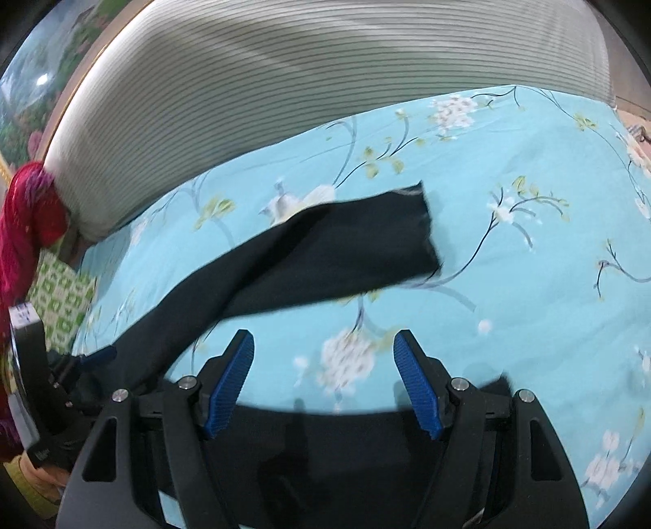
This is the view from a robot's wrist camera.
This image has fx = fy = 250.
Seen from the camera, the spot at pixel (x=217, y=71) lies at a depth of 24.8 centimetres.
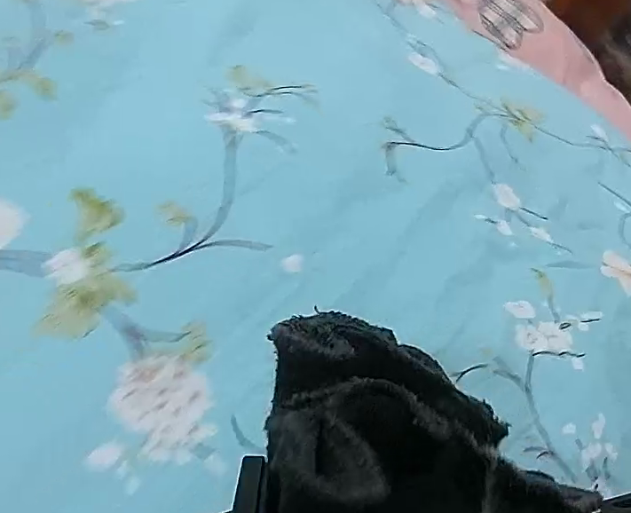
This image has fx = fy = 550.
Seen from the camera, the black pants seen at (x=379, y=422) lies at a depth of 10.1 centimetres.
